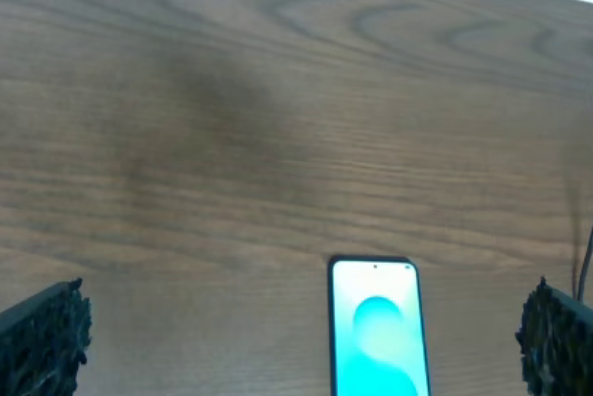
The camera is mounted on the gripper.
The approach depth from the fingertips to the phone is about 20.7 cm.
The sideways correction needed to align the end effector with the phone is 5.1 cm right.
